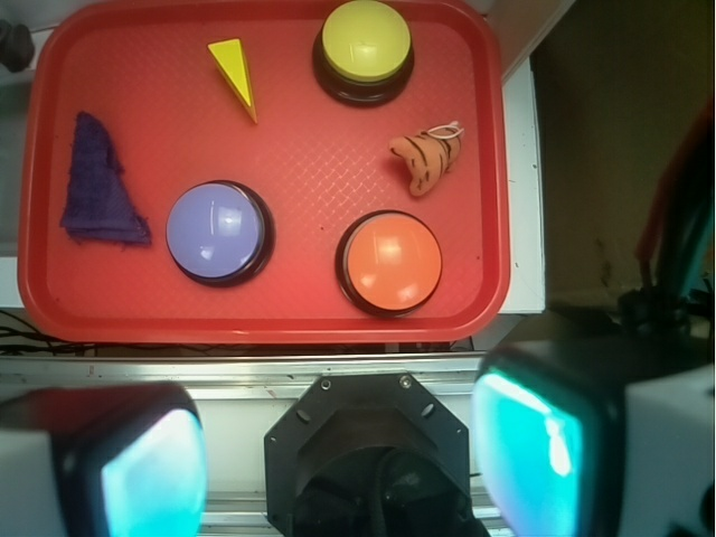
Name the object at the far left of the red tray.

It is a folded piece of dark purple cloth.

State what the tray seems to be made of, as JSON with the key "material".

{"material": "plastic"}

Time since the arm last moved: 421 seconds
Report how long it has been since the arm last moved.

It has been 421 seconds since the arm last moved.

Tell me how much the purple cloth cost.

I can't tell what the purple cloth cost from a photo.

what is distance of the wedge near [235, 73] to the camera
Answer in meters. Use a full sentence.

The distance between the lens and the wedge near [235, 73] is 0.271 m.

What depth would a depth sensor at the camera report for point [394, 302]? Answer in meters. Use a full sentence.

The distance from the camera to point [394, 302] is 0.265 m.

Compute the depth of the yellow button near [364, 48] in camera coordinates. Answer in meters. Use a full sentence.

The yellow button near [364, 48] has a depth from the camera of 0.275 m.

What is the depth value of point [487, 124]? Answer in meters. Use a full sentence.

From the look of it, point [487, 124] is 0.300 m from the camera.

